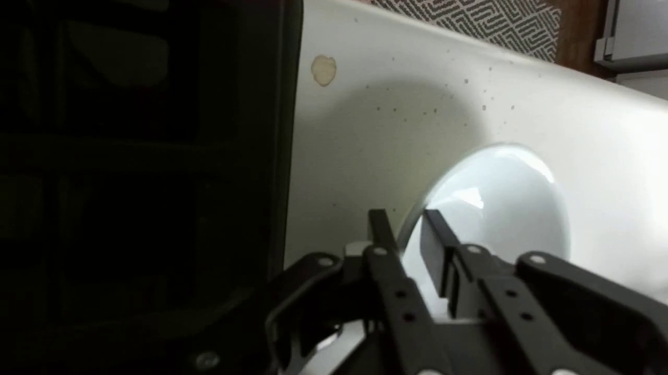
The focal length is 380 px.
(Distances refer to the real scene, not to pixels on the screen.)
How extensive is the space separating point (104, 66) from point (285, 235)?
9.4 cm

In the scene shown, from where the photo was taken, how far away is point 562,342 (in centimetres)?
7.7

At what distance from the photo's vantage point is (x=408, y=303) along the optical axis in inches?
3.67

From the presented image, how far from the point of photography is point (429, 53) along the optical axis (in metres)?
0.20

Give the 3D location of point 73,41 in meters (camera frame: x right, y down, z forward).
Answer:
(-0.085, -0.048, 0.123)

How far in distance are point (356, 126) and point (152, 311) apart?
0.376 ft

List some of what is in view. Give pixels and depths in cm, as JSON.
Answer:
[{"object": "white desk", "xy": [355, 156], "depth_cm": 18.4}, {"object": "white bowl", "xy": [517, 203], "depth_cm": 21.6}, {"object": "stove", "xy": [237, 151], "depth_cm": 12.2}]

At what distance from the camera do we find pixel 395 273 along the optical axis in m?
0.11

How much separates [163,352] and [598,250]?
33.2 centimetres

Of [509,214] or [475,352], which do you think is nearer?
[475,352]

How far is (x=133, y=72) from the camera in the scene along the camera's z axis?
133 mm

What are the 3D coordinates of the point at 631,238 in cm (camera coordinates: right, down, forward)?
(26.1, 4.4, 33.9)

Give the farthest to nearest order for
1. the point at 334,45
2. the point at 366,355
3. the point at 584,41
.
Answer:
the point at 584,41 > the point at 334,45 > the point at 366,355

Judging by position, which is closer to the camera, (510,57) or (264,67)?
(264,67)

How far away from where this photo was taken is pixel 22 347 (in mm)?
104

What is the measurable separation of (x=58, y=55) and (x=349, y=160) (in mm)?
117

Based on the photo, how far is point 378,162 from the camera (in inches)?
7.55

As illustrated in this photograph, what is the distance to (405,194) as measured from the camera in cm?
20.4
